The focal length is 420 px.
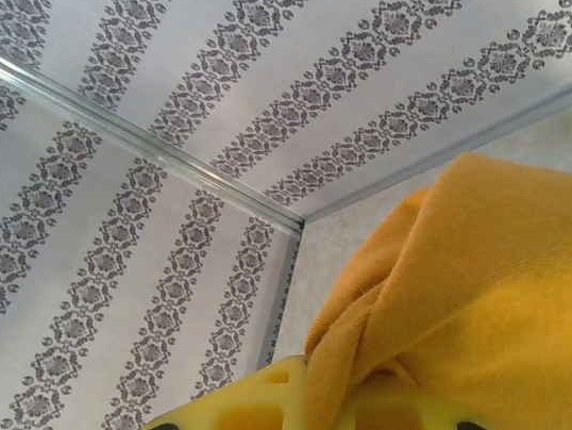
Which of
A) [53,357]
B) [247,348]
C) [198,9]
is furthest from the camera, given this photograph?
[247,348]

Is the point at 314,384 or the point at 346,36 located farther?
the point at 346,36

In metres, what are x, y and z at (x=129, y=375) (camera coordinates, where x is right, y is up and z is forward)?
(-0.268, -0.274, 0.722)

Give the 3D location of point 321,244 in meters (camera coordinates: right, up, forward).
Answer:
(0.071, -0.058, 0.830)

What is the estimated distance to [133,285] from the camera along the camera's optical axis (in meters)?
0.768

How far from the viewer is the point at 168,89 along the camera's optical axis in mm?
717

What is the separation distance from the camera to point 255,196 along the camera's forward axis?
3.078 feet

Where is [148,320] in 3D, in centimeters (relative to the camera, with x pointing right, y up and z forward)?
(-24.8, -19.1, 76.5)

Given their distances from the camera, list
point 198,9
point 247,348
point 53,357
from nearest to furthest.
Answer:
point 198,9, point 53,357, point 247,348

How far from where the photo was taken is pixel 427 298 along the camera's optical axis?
6.9cm

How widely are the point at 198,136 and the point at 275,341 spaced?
1.384 ft

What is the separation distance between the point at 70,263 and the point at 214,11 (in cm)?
47.1

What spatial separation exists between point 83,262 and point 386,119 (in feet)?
1.844

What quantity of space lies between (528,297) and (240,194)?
866 mm

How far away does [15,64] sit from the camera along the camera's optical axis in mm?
735

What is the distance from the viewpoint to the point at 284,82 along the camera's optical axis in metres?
0.640

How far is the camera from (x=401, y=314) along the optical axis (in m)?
0.068

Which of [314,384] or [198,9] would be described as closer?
[314,384]

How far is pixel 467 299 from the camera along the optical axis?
0.070 meters

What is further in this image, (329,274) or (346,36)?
(329,274)

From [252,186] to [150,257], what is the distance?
0.852ft

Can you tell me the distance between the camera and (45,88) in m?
0.759

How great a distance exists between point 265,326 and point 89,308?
0.342 metres
